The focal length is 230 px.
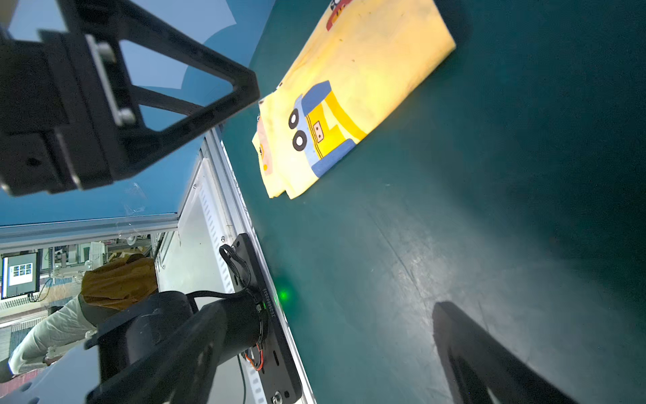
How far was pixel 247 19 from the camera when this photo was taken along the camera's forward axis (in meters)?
0.303

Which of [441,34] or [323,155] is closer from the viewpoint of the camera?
[441,34]

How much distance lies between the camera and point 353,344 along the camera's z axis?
0.205 m

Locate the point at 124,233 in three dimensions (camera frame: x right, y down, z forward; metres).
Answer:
(-0.428, 0.077, 0.492)

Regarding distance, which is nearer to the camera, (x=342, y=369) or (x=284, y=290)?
(x=342, y=369)

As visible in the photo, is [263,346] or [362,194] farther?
[263,346]

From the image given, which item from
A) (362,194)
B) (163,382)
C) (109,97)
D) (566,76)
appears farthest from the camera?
(362,194)

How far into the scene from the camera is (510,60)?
0.129m

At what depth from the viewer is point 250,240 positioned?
32.7 centimetres

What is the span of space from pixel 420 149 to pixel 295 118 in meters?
0.134

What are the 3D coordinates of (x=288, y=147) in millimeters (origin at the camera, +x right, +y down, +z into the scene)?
(-36, -49, 250)

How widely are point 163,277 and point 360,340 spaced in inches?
26.75

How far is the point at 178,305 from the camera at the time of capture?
23.0cm

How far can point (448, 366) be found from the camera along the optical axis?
8.2cm

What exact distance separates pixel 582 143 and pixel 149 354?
0.199 metres

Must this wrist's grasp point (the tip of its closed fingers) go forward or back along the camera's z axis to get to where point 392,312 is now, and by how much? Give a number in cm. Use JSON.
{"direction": "forward", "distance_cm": 8.3}

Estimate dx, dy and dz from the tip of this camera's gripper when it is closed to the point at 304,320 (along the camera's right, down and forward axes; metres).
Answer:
(-0.019, 0.078, 0.155)

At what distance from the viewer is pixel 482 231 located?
13.9cm

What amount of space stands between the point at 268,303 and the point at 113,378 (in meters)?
0.155

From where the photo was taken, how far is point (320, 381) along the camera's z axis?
234 mm

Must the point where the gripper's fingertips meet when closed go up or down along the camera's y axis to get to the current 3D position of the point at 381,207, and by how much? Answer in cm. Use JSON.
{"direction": "up", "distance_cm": 4.1}

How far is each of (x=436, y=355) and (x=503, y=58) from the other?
0.589 ft

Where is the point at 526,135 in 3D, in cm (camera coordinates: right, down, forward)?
(11.3, -3.1, 12.5)

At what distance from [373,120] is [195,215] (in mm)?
432

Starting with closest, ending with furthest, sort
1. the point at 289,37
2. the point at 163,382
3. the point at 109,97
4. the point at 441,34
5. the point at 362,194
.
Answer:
1. the point at 163,382
2. the point at 109,97
3. the point at 441,34
4. the point at 362,194
5. the point at 289,37

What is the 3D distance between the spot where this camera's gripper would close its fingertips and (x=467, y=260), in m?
0.105

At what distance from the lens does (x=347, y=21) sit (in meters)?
0.191
